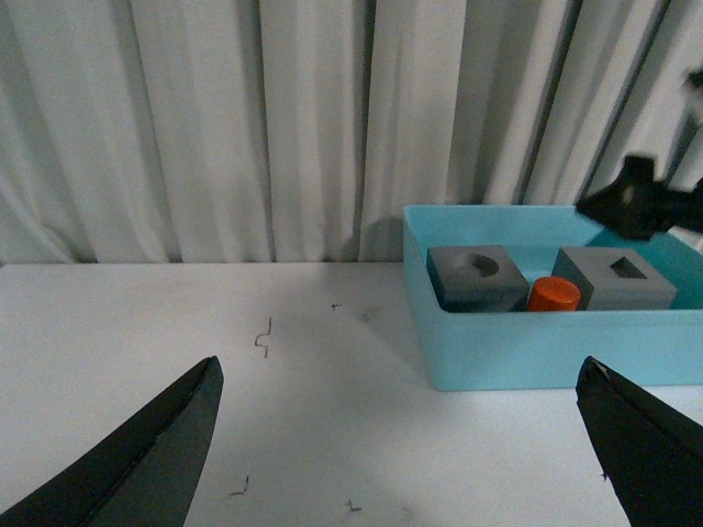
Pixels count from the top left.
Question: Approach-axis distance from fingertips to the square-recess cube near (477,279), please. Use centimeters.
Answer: 31.2

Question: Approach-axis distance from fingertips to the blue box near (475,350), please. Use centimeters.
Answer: 23.3

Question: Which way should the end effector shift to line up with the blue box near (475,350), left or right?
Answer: right

